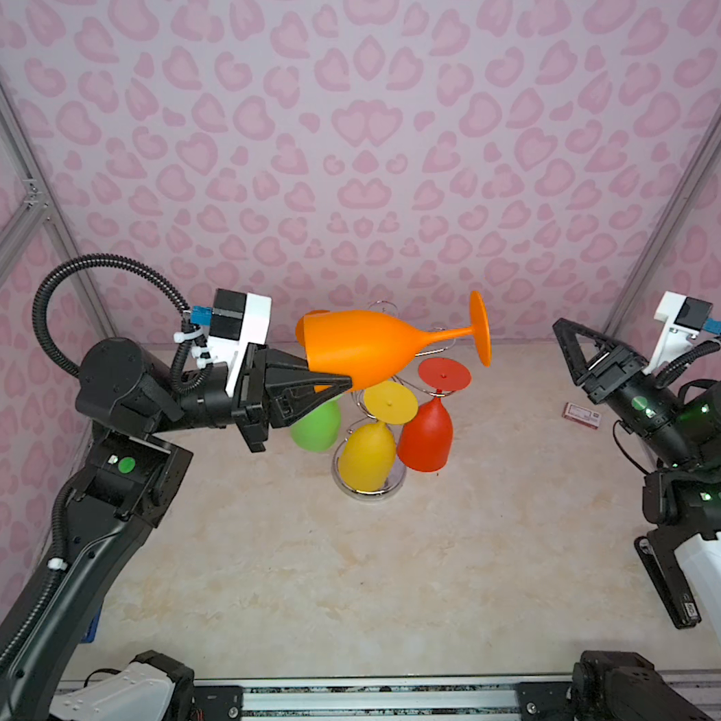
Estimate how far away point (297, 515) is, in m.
0.955
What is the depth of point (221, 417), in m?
0.475
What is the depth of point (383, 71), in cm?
82.9
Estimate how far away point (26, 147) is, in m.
0.876
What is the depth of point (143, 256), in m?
1.077
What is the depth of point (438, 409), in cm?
76.5
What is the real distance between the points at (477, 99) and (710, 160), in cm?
42.6
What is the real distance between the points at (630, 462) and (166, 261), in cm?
92.7
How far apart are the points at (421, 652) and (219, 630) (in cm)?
32.5
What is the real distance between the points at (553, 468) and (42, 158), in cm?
111.2
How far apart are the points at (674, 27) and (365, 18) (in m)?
0.469
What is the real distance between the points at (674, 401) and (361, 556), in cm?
55.1
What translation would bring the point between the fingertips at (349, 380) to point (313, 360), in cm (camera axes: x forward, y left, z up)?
-1.7, 3.4, 1.8
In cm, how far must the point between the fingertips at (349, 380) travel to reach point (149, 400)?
17.9
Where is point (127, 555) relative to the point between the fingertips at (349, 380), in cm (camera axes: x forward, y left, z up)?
-2.8, 19.8, -15.6
